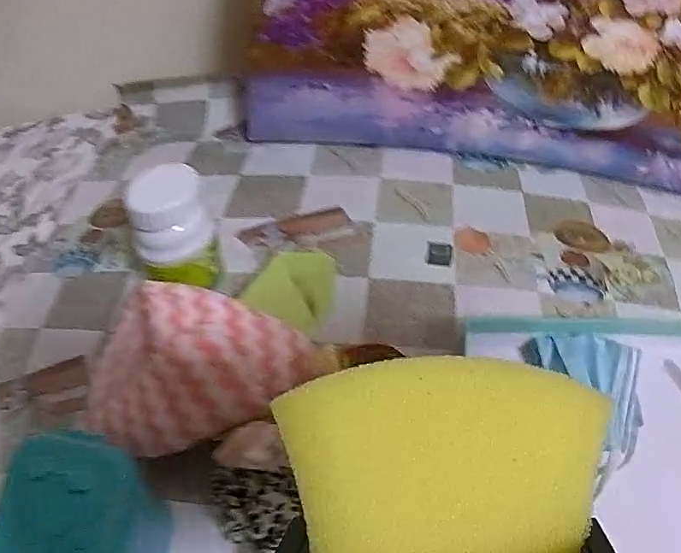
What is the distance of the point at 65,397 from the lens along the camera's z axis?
34.4cm

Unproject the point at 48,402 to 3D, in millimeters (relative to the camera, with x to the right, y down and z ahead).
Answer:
(-221, 79, 341)

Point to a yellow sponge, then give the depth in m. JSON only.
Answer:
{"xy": [443, 492], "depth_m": 0.094}

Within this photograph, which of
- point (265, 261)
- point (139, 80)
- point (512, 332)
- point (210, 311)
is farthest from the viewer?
point (139, 80)

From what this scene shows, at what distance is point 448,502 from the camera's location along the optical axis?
93 millimetres

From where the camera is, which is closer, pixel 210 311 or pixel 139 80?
pixel 210 311

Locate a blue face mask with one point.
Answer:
[580, 364]

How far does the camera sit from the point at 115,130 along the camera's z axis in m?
0.577

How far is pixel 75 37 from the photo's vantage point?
0.566 metres

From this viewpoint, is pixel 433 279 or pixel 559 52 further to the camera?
pixel 559 52

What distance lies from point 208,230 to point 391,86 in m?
0.240

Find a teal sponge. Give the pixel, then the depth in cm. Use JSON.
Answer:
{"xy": [67, 526], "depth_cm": 19.9}

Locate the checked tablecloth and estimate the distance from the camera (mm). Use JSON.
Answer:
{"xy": [409, 210], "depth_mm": 453}

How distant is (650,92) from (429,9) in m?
0.230

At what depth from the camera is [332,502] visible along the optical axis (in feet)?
0.314

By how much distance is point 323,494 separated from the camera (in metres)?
0.097

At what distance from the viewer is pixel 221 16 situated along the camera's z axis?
1.818 feet

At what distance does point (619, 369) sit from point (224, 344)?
25.4 centimetres

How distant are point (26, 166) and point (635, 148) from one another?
0.684 metres

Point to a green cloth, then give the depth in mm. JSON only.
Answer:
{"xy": [293, 287], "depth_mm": 385}

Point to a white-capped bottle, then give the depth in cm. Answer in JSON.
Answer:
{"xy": [174, 227], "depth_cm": 32.9}

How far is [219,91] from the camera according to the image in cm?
55.4

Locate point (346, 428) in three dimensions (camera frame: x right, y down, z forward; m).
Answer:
(0.001, 0.030, 0.102)
